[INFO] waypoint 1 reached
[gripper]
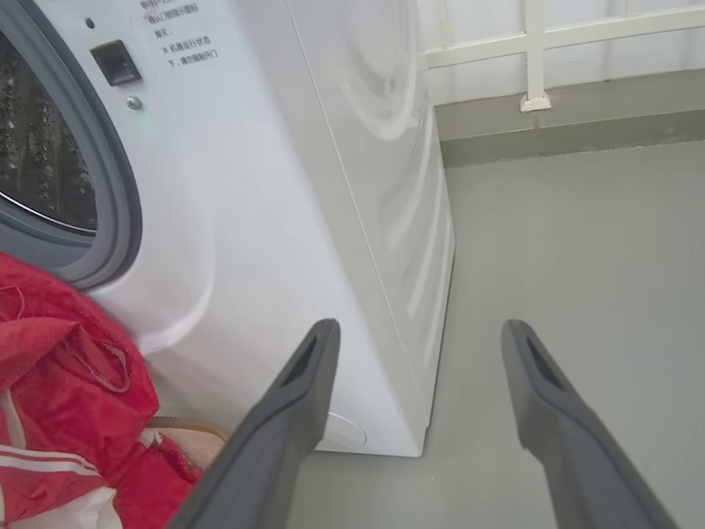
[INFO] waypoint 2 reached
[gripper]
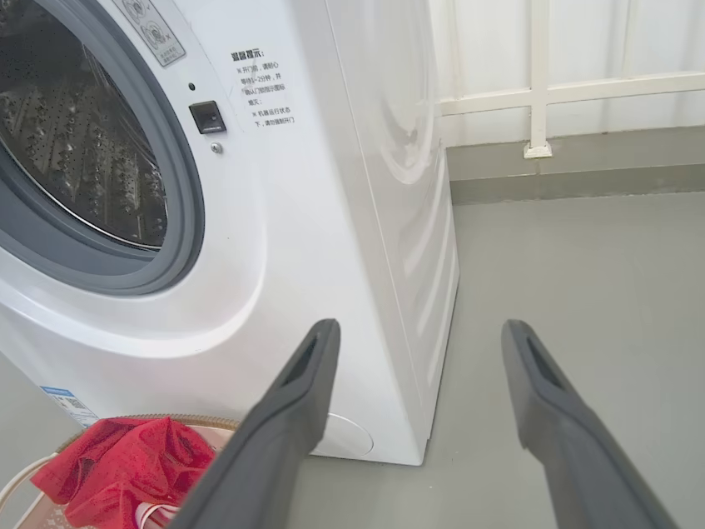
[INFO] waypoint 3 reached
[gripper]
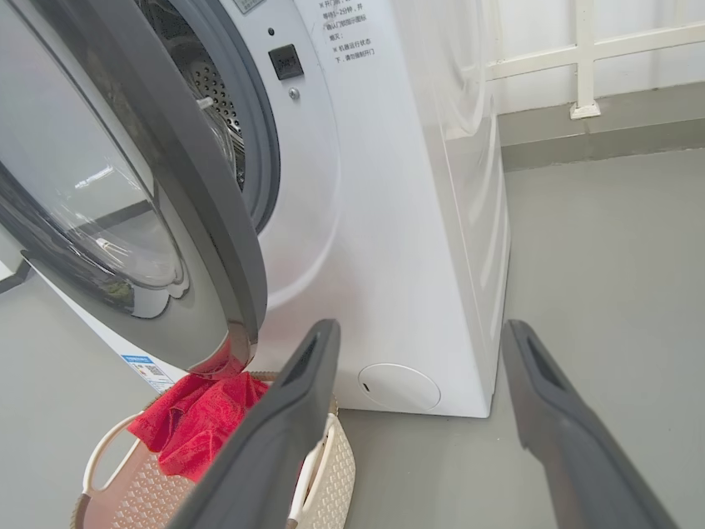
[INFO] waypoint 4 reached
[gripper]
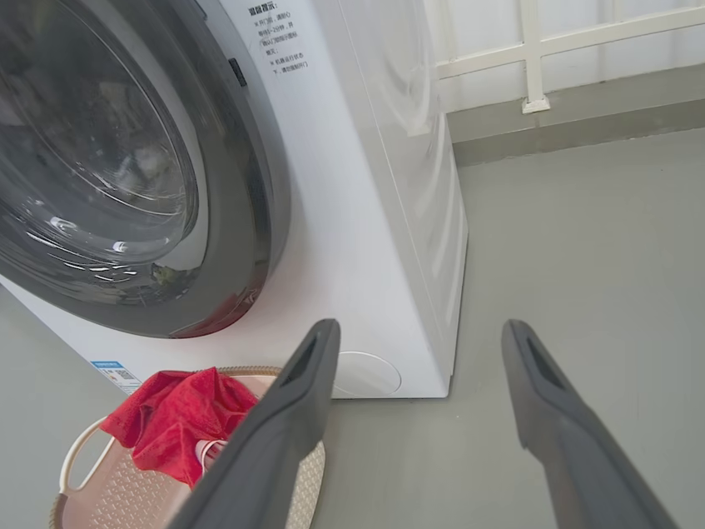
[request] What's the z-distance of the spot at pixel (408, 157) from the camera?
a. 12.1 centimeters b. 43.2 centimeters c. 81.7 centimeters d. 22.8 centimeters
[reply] b
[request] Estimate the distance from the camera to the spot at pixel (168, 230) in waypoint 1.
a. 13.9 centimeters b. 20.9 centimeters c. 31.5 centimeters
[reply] c
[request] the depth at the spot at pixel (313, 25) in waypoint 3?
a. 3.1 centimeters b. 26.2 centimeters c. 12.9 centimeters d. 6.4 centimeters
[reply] b
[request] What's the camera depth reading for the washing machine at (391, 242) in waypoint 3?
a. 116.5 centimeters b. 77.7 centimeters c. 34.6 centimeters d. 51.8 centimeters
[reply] c
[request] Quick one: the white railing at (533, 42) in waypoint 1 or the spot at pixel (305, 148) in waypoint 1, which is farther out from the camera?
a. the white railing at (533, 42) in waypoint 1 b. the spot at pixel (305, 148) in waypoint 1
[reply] a
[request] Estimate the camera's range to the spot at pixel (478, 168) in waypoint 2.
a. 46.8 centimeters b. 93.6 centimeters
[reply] b
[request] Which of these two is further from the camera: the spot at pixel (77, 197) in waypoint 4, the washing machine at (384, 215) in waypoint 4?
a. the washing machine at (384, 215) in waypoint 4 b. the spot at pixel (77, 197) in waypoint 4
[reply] b
